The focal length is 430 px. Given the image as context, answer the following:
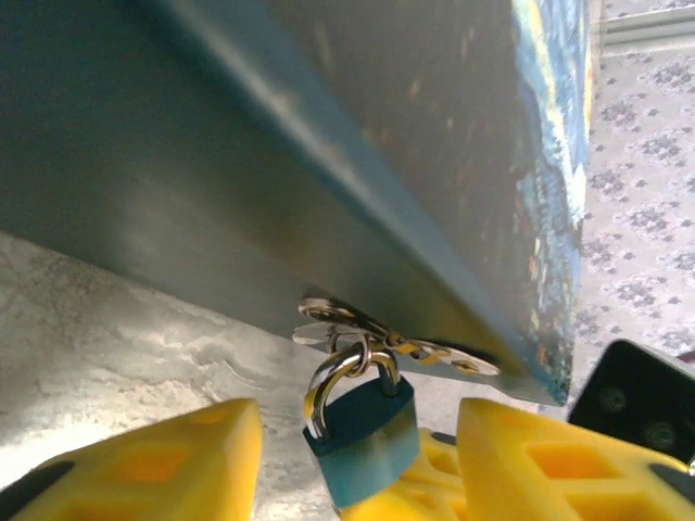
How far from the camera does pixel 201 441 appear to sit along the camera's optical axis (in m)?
0.070

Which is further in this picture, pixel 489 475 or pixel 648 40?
pixel 648 40

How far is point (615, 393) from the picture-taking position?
0.475ft

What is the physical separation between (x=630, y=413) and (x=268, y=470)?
0.419ft

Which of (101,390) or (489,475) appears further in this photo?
(101,390)

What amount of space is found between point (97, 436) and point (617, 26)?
871mm

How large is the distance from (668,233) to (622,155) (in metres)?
0.143

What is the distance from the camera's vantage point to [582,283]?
0.683 metres

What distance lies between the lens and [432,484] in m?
0.114

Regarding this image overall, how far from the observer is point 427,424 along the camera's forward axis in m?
0.278

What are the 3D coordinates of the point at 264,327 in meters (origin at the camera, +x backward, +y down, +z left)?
(-0.135, 0.021, 0.028)

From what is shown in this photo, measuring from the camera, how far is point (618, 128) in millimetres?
690

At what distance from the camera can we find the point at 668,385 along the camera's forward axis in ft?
0.442

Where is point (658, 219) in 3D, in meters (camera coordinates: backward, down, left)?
(-0.641, -0.063, -0.465)

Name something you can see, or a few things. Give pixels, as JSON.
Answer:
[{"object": "hasp", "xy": [424, 350]}]

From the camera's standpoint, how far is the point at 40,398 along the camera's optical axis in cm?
9.2

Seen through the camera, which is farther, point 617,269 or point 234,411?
point 617,269

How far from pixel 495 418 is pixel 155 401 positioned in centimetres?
8.9
